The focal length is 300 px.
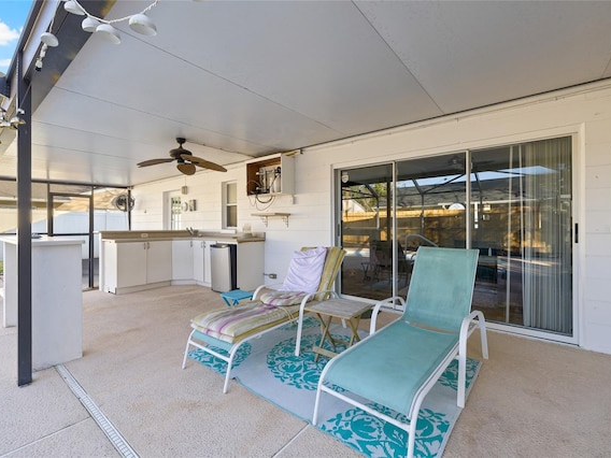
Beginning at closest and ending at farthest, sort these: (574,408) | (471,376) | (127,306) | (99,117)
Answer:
(574,408) < (471,376) < (99,117) < (127,306)

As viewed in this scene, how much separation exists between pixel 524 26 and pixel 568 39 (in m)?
0.45

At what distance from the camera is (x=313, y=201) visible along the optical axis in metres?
4.98

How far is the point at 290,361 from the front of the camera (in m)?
2.67

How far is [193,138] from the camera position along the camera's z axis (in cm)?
455

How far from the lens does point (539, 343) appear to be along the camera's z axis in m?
3.14

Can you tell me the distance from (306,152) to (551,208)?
11.2 ft

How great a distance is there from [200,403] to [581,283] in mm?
3614

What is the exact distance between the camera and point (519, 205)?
335 cm

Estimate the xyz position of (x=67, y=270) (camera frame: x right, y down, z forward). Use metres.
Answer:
(-2.17, 0.38, 2.65)

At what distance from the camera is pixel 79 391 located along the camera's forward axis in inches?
85.2

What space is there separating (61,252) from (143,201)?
662 cm

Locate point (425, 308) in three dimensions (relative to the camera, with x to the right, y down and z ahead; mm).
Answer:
(1078, 713, 2709)

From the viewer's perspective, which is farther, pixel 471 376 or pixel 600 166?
pixel 600 166

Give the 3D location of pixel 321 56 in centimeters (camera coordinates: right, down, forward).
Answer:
(12, -140, 241)

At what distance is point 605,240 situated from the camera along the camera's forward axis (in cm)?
287

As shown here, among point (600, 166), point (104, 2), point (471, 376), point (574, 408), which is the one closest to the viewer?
point (104, 2)

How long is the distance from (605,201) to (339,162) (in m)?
3.04

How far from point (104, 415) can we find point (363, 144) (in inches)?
163

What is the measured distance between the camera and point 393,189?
4.24 m

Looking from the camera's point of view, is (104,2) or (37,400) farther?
(37,400)

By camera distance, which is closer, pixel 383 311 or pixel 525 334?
pixel 525 334

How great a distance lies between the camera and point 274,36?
214 centimetres
